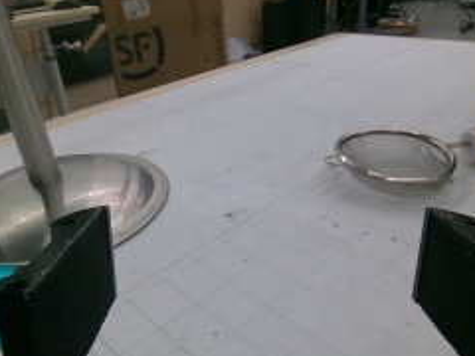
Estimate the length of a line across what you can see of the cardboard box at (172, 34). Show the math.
True size ≈ 49.6 cm
Edges: (110, 45), (222, 26)
Apparent size = √((222 - 110)² + (45 - 26)²) = 114 px
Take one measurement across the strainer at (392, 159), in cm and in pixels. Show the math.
True size ≈ 7.4 cm
Edges: (337, 141), (448, 178)
Apparent size = √((448 - 337)² + (178 - 141)²) = 117 px
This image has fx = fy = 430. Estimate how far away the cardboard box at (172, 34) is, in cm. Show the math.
Depth = focal length × true size / apparent size = 430 × 49.6 / 114 = 187.1 cm
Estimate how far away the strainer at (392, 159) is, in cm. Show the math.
Depth = focal length × true size / apparent size = 430 × 7.4 / 117 = 27.2 cm
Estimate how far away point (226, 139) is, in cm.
34.9
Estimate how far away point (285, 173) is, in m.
0.288
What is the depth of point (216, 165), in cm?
30.6
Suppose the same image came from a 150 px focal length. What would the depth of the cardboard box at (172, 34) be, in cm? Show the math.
Depth = focal length × true size / apparent size = 150 × 49.6 / 114 = 65.3 cm
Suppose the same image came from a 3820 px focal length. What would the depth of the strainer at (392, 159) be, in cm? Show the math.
Depth = focal length × true size / apparent size = 3820 × 7.4 / 117 = 241.6 cm
